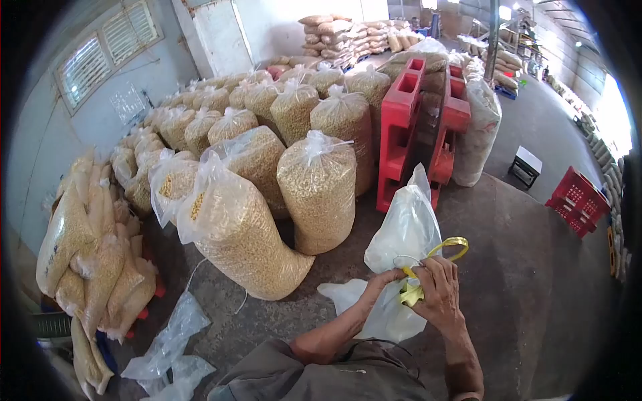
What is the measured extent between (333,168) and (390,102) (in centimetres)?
44.9

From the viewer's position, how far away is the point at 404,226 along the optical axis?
0.384 m

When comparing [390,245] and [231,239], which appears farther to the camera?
[231,239]

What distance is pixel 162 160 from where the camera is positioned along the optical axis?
44.00 inches

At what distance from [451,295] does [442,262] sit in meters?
0.071

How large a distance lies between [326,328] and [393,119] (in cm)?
98.3

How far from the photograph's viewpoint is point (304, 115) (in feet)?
4.991

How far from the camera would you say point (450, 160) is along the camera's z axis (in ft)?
3.823

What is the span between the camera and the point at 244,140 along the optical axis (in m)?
1.341

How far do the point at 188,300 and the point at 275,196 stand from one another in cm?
130.2

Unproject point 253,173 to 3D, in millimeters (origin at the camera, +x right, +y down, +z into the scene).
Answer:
(-435, -175, 1232)

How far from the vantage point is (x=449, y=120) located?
86.3 cm

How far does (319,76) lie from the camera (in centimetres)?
170.7

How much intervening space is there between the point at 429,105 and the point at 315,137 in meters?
1.609

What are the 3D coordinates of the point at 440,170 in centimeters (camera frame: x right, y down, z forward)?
(75.5, -19.5, 116.3)

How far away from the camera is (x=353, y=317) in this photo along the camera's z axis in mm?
365

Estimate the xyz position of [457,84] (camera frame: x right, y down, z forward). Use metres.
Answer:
(0.918, -0.797, 1.015)

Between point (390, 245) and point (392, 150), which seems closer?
point (390, 245)

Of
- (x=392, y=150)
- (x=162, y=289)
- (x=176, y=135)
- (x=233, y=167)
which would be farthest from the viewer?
(x=176, y=135)

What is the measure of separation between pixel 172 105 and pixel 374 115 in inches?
133.61

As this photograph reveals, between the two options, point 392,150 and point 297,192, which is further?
point 392,150

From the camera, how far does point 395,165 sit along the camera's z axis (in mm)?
1212

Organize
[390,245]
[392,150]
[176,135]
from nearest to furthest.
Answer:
1. [390,245]
2. [392,150]
3. [176,135]
